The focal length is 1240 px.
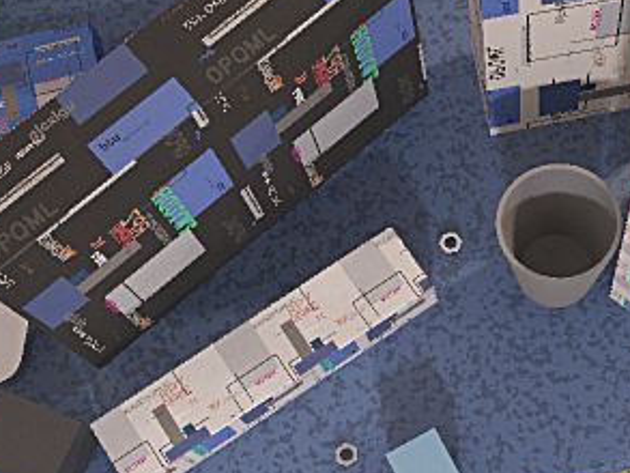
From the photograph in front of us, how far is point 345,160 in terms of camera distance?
0.83 m

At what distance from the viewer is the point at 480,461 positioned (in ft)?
2.49

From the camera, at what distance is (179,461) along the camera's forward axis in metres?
0.76

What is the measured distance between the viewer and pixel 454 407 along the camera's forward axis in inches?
30.40

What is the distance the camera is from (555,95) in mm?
783

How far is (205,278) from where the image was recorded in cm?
82.1

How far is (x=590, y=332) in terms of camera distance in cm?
77.3

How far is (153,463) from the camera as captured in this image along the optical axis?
75.5 cm

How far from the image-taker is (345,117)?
78.1 cm
